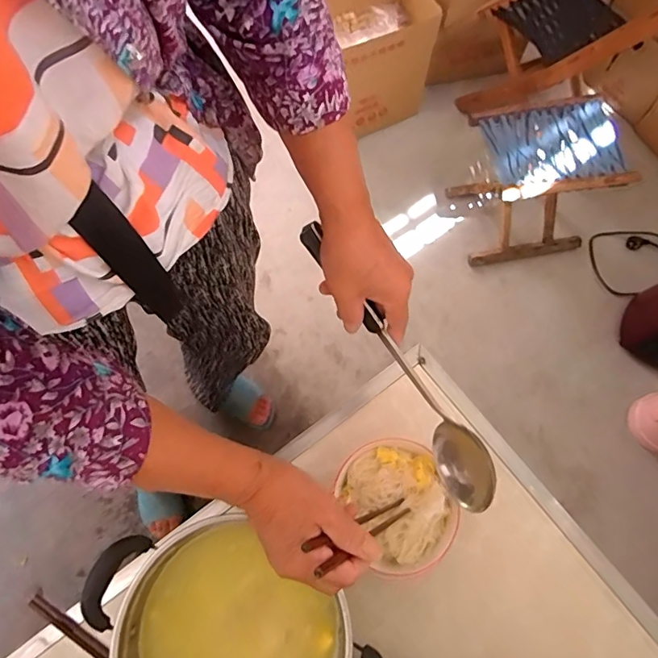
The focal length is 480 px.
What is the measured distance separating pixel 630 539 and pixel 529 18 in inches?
50.96

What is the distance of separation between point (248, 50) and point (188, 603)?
52.8 cm

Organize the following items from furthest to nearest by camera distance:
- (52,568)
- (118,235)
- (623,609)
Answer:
(52,568), (623,609), (118,235)

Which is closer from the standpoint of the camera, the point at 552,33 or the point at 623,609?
the point at 623,609

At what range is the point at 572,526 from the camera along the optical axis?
616 millimetres

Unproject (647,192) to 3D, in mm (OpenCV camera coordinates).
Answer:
(899, -386, 1346)

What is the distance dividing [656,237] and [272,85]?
136.9 cm

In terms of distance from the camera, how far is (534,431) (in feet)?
3.881

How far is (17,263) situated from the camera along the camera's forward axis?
320mm

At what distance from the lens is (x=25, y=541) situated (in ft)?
3.450

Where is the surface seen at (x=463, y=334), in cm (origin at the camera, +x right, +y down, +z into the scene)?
(36.0, 1.4, 127.5)

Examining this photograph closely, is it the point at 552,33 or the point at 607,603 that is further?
the point at 552,33

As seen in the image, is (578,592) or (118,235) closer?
(118,235)

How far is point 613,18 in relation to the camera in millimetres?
1188

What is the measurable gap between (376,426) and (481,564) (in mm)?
217

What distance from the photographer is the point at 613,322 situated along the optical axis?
4.191 feet

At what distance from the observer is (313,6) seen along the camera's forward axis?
327 millimetres

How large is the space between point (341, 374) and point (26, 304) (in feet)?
3.146

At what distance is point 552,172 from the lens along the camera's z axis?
1.053 metres

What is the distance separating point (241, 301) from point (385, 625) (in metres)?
0.432

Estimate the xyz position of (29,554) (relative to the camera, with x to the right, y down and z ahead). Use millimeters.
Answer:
(-661, 497, 1050)

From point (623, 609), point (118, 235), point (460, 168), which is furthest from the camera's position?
point (460, 168)

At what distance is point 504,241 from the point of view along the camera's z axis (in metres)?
1.280
